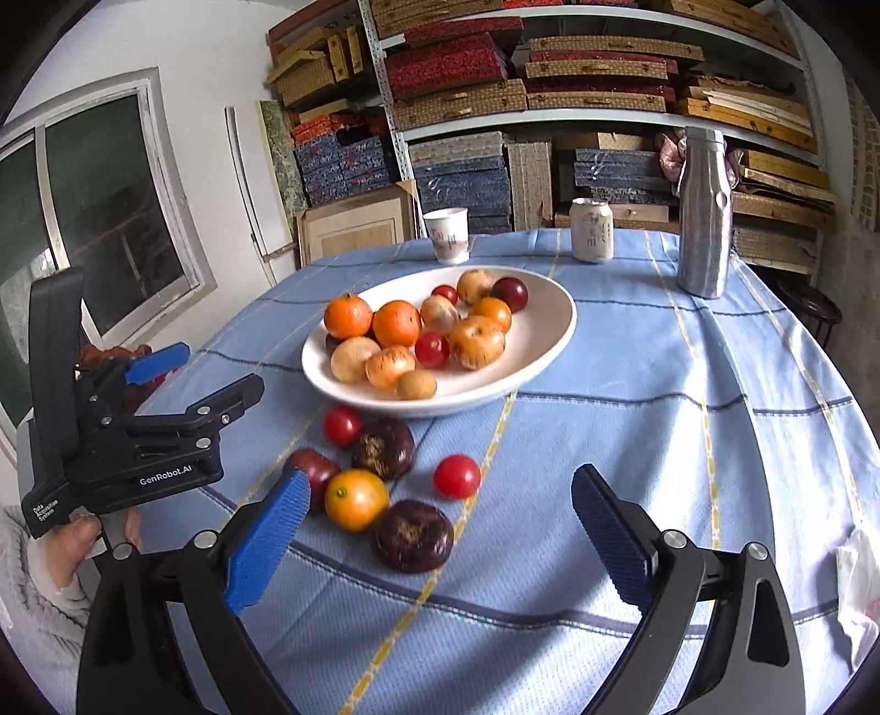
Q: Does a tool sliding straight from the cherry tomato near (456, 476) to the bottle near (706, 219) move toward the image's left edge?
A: No
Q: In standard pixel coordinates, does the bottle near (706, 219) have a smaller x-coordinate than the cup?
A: No
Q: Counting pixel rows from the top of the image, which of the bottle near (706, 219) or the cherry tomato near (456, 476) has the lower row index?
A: The bottle
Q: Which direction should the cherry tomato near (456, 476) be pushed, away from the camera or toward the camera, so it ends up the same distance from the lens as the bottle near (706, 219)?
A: Away from the camera
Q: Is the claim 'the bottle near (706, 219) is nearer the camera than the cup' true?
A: Yes
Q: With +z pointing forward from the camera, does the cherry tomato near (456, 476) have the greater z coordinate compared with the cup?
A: No
